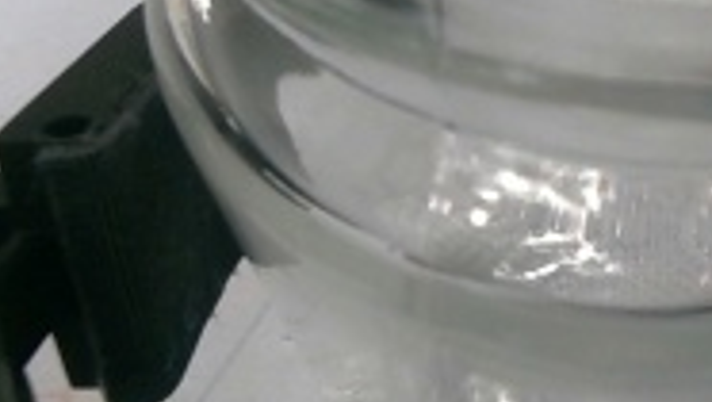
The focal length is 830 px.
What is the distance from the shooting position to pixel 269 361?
0.187 metres

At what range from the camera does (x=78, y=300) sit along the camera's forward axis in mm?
84

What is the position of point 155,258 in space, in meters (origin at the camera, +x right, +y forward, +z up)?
(-0.018, 0.085, -0.005)

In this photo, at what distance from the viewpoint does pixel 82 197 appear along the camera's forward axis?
0.257 ft

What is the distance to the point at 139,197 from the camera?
82mm

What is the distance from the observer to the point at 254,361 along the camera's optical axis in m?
0.187

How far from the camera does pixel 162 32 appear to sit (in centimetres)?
9.1

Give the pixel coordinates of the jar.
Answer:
[645, 28]

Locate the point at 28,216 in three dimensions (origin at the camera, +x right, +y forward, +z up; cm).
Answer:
(-2.8, 8.1, -0.1)

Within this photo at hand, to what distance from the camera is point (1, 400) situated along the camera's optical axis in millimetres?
62

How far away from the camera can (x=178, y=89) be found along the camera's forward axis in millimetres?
85
